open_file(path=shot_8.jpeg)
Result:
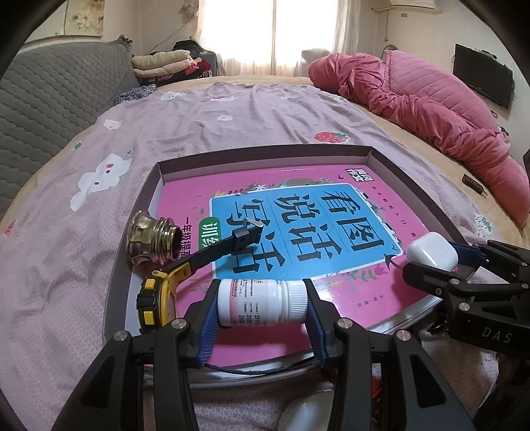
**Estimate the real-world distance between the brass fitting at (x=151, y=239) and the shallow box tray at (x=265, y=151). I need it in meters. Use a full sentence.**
Measured point to point, the brass fitting at (x=151, y=239) and the shallow box tray at (x=265, y=151) are 0.172 meters apart.

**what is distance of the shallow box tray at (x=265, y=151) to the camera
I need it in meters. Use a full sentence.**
The camera sees the shallow box tray at (x=265, y=151) at a depth of 0.236 meters.

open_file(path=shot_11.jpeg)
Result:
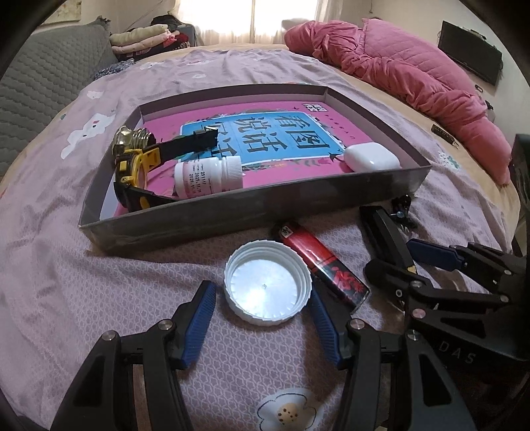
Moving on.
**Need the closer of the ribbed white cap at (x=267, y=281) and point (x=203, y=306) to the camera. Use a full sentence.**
Looking at the ribbed white cap at (x=267, y=281) and point (x=203, y=306), the camera sits closer to point (x=203, y=306).

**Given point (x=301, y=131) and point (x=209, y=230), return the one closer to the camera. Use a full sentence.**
Of point (x=301, y=131) and point (x=209, y=230), nearest the camera position is point (x=209, y=230).

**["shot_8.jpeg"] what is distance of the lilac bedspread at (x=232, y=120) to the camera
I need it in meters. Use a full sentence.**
The lilac bedspread at (x=232, y=120) is at a depth of 0.383 meters.

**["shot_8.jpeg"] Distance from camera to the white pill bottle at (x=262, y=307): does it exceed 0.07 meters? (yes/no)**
Yes.

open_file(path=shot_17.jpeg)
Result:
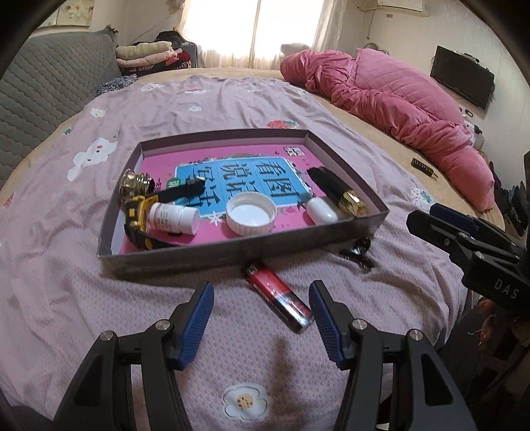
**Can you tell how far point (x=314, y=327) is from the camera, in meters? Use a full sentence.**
The camera sees point (x=314, y=327) at a depth of 0.154 meters.

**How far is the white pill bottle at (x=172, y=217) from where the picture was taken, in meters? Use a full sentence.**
In camera coordinates, the white pill bottle at (x=172, y=217) has a depth of 0.170 meters.

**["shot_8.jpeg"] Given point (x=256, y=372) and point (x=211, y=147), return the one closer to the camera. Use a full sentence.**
Of point (x=256, y=372) and point (x=211, y=147), the shallower in depth is point (x=256, y=372).

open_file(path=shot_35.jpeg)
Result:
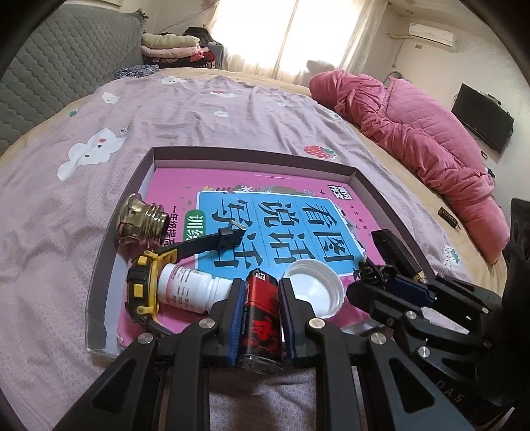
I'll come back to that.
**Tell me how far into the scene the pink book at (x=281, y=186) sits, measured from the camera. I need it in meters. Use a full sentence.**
The range from the camera to the pink book at (x=281, y=186) is 0.250 meters.

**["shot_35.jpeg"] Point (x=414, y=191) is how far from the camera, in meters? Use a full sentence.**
From where the picture was taken, point (x=414, y=191) is about 0.440 meters away.

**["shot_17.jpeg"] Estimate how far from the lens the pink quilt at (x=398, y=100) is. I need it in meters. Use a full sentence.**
The estimated depth of the pink quilt at (x=398, y=100) from the camera is 0.526 meters.

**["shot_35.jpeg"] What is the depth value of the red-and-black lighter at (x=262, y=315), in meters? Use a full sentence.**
As far as I can tell, the red-and-black lighter at (x=262, y=315) is 0.099 meters from the camera.

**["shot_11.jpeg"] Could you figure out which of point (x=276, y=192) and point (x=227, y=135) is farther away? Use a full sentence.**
Out of point (x=276, y=192) and point (x=227, y=135), the one further from the camera is point (x=227, y=135).

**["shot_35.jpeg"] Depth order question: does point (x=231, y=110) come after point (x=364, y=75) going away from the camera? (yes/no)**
No.

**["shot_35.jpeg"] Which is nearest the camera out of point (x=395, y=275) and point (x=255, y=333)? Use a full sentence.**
Between point (x=395, y=275) and point (x=255, y=333), the one that comes first in depth is point (x=255, y=333).

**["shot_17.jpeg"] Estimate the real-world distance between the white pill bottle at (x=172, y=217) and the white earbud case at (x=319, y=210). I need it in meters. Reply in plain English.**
Straight-line distance, the white pill bottle at (x=172, y=217) to the white earbud case at (x=319, y=210): 0.145 meters.

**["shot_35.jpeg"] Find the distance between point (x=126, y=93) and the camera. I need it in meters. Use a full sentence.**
Measured from the camera, point (x=126, y=93) is 0.414 meters away.

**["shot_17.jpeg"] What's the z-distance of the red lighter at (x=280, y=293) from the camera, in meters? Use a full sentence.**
The distance between the lens and the red lighter at (x=280, y=293) is 0.169 meters.

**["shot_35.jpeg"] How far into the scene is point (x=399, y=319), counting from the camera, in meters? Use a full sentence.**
The range from the camera to point (x=399, y=319) is 0.090 meters.

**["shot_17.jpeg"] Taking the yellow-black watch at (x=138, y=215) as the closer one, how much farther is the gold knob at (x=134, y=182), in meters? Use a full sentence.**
The distance from the camera to the gold knob at (x=134, y=182) exceeds that to the yellow-black watch at (x=138, y=215) by 0.032 meters.

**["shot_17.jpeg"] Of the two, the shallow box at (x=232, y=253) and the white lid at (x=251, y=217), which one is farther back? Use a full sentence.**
For the shallow box at (x=232, y=253) versus the white lid at (x=251, y=217), the deeper object is the white lid.

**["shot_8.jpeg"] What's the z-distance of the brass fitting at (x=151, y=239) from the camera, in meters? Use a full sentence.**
As far as I can tell, the brass fitting at (x=151, y=239) is 0.123 meters from the camera.

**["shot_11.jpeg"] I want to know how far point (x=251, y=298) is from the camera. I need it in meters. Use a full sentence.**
The scene depth at point (x=251, y=298) is 0.107 meters.

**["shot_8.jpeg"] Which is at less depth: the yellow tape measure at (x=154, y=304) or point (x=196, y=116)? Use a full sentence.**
Comparing the yellow tape measure at (x=154, y=304) with point (x=196, y=116), the nearer to the camera is the yellow tape measure at (x=154, y=304).

